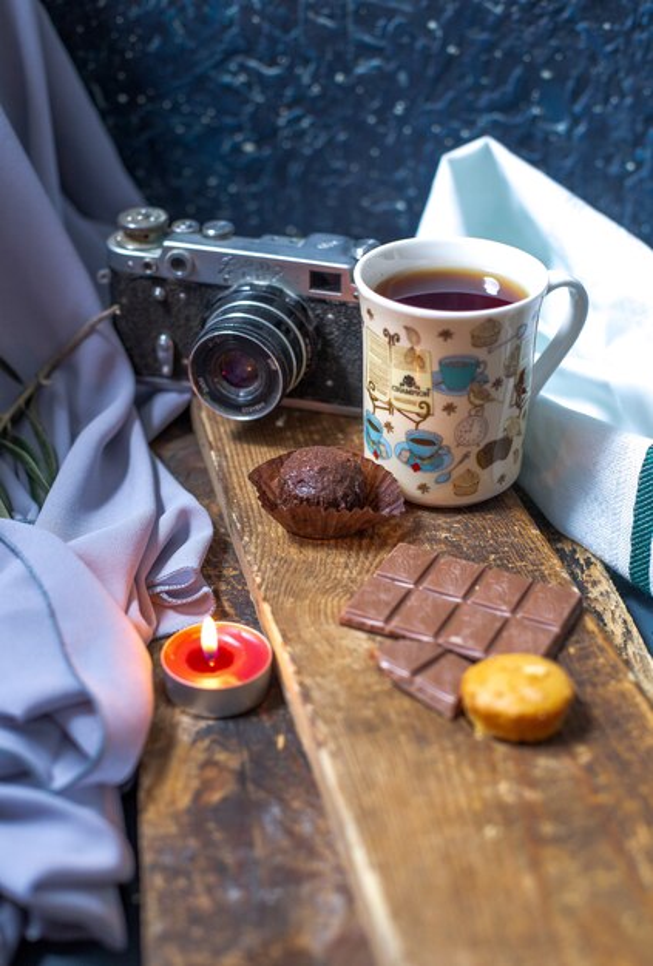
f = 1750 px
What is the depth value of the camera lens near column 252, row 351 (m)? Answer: 0.707 m
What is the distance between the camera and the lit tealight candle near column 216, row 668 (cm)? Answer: 62.4 cm
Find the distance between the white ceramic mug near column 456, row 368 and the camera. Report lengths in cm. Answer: 65.6 cm
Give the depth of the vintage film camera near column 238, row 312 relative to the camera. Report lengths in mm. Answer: 716 mm
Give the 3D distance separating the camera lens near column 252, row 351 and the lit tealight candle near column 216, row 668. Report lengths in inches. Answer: 5.8 in
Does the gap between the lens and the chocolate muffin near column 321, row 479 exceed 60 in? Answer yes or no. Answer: no
